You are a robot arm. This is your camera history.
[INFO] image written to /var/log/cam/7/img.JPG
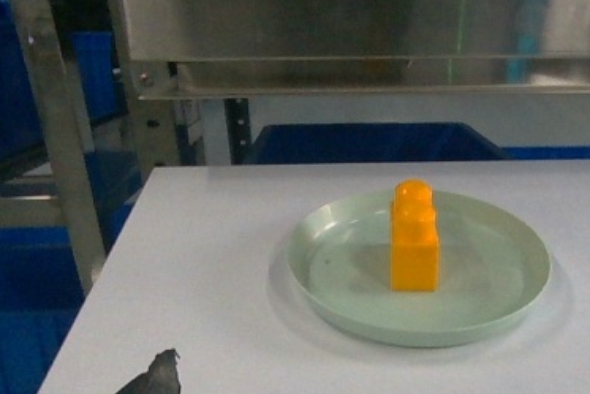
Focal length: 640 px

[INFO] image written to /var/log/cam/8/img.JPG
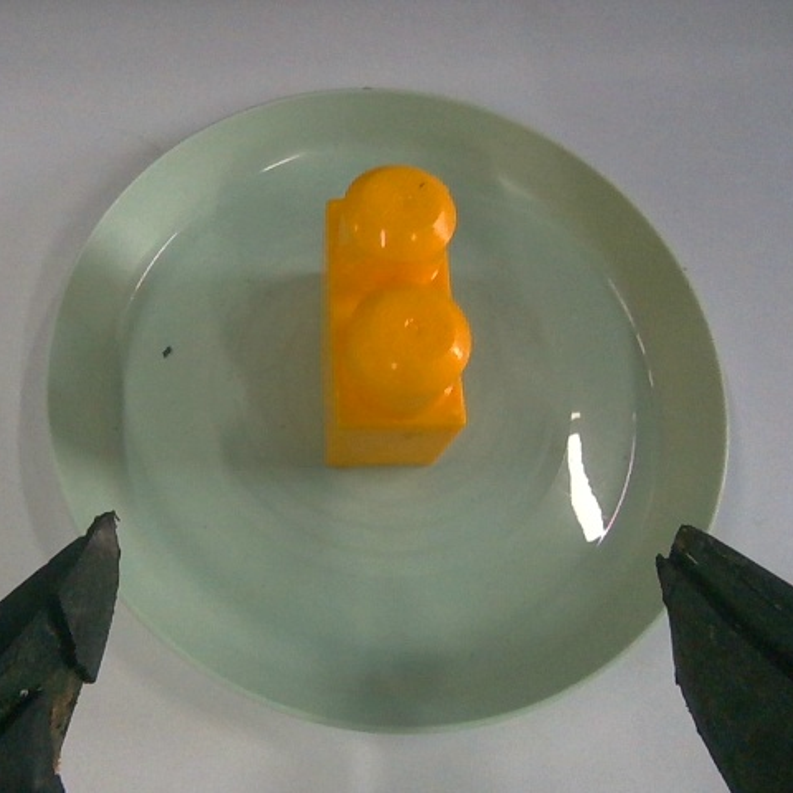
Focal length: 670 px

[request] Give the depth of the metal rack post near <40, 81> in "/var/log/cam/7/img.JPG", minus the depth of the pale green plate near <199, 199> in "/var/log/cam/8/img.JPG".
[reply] 16.6 inches
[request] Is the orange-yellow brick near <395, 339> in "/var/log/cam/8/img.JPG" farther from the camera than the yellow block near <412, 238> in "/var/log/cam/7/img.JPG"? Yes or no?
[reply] no
